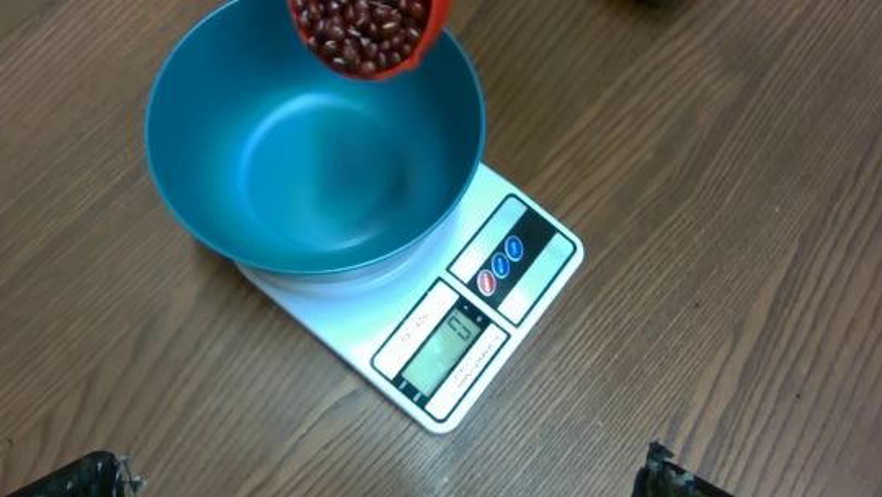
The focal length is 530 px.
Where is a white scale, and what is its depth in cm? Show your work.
Location: (425, 317)
Edge pixels: (340, 355), (495, 173)
Apparent size = √((495 - 340)² + (355 - 173)²) = 239 px
Actual size ≈ 15.0 cm
Distance from the camera = focal length × actual size / apparent size = 530 × 15.0 / 239 = 33.3 cm
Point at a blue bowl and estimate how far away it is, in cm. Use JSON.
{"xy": [312, 164], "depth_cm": 31.9}
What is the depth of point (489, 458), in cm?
31.0
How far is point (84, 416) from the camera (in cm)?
31.8
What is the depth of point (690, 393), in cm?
32.0
